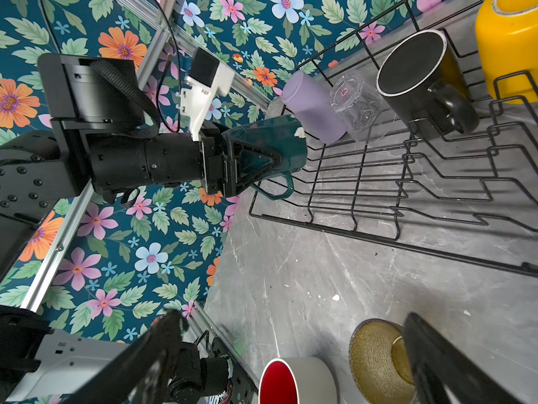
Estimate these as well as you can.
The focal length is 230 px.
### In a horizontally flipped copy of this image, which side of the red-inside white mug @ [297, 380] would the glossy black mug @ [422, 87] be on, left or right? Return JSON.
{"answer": "left"}

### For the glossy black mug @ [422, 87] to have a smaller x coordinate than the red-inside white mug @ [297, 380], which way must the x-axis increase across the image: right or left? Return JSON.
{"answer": "left"}

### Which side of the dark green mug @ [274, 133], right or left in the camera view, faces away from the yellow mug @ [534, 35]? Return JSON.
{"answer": "left"}

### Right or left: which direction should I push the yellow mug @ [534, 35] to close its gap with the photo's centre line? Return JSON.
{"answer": "left"}

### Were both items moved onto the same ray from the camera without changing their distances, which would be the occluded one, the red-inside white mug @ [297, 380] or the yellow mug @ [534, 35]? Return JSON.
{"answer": "the red-inside white mug"}

